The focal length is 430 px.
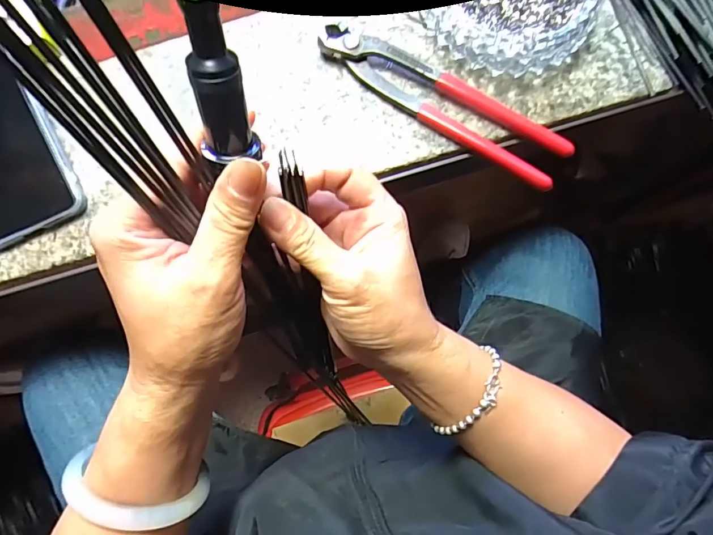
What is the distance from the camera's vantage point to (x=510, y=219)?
1051 mm

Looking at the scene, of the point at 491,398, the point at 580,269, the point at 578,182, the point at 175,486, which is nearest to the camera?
the point at 175,486

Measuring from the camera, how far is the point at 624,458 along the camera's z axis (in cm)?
25.0

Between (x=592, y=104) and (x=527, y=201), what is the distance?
0.73 metres

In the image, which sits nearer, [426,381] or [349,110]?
[426,381]

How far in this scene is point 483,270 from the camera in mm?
509

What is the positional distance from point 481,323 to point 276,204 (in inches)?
12.21

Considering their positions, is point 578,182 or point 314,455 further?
point 578,182

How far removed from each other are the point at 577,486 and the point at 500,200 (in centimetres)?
87.8

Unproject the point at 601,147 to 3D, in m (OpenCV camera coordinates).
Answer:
(0.590, -0.289, 1.040)

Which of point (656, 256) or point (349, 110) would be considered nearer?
point (349, 110)

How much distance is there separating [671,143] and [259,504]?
39.53 inches

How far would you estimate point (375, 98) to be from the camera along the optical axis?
32.5cm

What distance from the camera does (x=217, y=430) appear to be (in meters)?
0.45

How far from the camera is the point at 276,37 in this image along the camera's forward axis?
33.6 centimetres

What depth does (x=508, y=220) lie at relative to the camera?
105.5cm

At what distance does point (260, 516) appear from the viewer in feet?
0.81

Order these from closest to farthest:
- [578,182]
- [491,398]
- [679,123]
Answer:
[491,398] → [679,123] → [578,182]

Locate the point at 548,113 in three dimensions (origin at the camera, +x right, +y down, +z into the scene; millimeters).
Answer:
(143, -115, 322)

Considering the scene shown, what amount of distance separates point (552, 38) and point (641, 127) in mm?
796

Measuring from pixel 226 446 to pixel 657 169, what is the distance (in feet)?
3.25

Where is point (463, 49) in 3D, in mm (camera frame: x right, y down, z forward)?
(79, -160, 317)

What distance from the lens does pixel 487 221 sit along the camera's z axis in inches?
42.25
